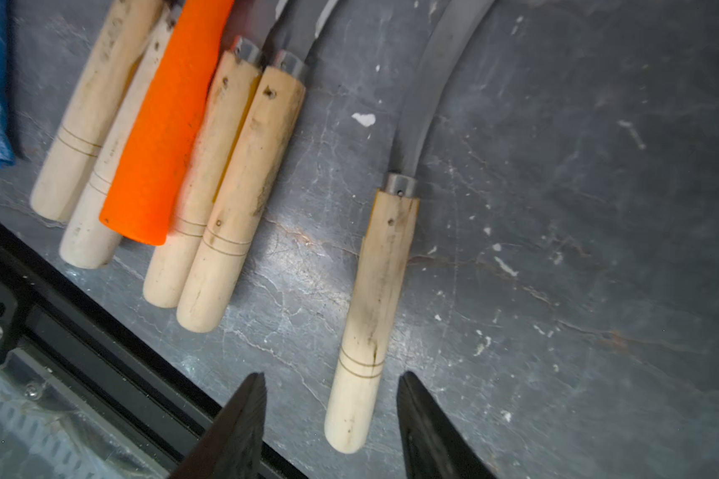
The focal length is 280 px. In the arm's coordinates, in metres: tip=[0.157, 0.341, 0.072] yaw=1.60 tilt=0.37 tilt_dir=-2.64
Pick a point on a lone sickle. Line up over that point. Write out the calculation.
Lone sickle: at (376, 281)
Going straight down, the gripper lands at: (349, 327)
Error right in the image ≈ 0.013 m
Error up in the image ≈ 0.023 m
Image right, in the arm's axes = (cos(yaw), sin(yaw)) = (cos(1.60), sin(1.60)) = (-0.029, 1.000)
Image up, in the arm's axes = (-sin(yaw), cos(yaw)) = (-1.000, -0.029)
Move = error right × image right + error up × image up = 0.013 × (-0.029, 1.000) + 0.023 × (-1.000, -0.029) = (-0.023, 0.012) m
Goal = tip + move = (0.157, 0.341) + (-0.023, 0.012) = (0.134, 0.353) m
Length of the move = √((-0.023)² + 0.012²) = 0.026 m
Lined up already (within 0.02 m)? 0.026 ≥ 0.02, so no
